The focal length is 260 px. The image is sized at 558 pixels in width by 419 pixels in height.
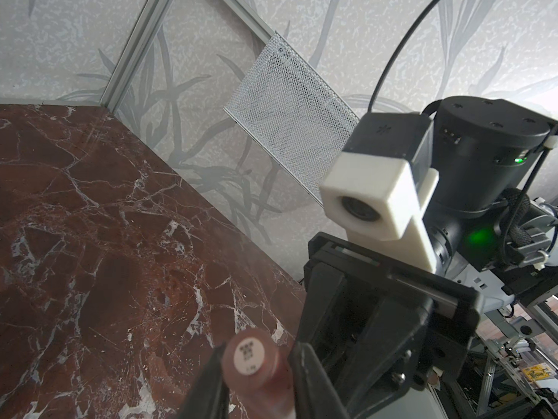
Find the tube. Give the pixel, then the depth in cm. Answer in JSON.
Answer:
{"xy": [250, 352], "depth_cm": 7.9}

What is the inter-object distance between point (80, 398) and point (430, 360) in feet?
0.99

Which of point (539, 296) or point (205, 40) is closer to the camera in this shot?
point (539, 296)

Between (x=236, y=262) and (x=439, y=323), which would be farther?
(x=236, y=262)

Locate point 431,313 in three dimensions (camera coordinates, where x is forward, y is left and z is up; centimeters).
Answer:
(14.8, -8.4, -5.4)

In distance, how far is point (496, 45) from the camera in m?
0.59

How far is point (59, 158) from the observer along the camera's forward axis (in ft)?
1.34

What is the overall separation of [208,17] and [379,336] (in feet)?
2.36

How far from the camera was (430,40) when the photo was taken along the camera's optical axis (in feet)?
1.97

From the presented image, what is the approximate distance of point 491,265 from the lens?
0.750 feet

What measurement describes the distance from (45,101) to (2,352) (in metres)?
0.50

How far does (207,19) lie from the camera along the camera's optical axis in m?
0.61

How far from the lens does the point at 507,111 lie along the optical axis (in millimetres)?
176

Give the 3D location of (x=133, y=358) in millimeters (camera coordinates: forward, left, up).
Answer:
(289, 173, -166)

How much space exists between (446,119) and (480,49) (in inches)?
23.95

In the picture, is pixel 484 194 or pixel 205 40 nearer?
pixel 484 194

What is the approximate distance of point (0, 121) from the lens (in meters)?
0.37

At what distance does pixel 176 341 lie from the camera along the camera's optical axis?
13.51 inches
